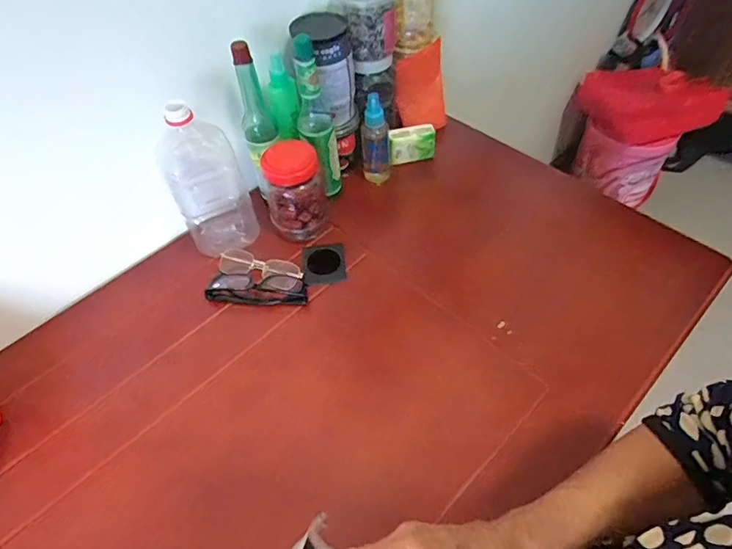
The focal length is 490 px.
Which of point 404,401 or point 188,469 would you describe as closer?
point 188,469

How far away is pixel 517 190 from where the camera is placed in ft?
2.590

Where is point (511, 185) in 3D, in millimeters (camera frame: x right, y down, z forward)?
(235, -144, 788)

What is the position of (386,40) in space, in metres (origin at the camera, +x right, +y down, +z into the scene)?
(0.029, -0.329, 0.686)

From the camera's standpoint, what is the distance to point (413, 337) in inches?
23.89

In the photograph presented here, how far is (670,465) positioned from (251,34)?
621 millimetres

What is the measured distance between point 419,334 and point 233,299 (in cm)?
24.6

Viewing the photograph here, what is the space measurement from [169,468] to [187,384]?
0.105 m

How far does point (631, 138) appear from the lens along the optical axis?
4.640 feet

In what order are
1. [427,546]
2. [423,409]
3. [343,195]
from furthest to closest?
[343,195] → [423,409] → [427,546]

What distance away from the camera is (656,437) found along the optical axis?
1.132 feet

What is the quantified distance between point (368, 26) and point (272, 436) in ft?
1.811

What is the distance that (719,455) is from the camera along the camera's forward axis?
32.0 cm

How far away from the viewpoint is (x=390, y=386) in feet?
1.944

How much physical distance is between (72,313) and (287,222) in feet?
0.990

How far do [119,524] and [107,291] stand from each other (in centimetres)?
29.5

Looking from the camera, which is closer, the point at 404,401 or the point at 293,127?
the point at 404,401

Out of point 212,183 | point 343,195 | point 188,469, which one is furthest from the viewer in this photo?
point 343,195

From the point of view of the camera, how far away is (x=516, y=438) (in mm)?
531

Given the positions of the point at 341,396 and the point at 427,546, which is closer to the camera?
the point at 427,546

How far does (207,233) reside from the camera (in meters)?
0.661

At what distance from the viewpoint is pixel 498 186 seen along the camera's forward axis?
806 mm

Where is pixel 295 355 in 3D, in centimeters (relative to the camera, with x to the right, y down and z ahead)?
(-8.8, 10.2, 61.5)
